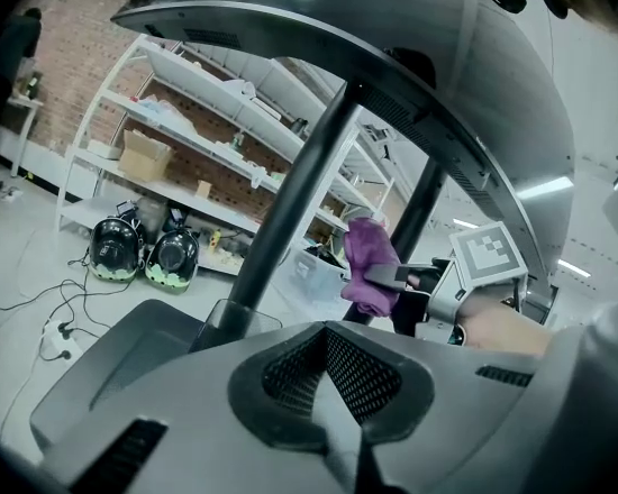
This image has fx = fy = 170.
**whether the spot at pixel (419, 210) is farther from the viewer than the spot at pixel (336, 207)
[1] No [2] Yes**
1

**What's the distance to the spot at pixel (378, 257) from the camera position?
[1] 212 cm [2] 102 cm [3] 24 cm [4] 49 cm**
3

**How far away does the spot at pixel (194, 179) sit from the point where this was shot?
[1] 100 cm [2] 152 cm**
2

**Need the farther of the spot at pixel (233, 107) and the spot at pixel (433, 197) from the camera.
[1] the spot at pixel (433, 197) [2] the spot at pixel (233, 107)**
2

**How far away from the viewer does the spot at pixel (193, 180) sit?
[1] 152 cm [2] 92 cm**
1

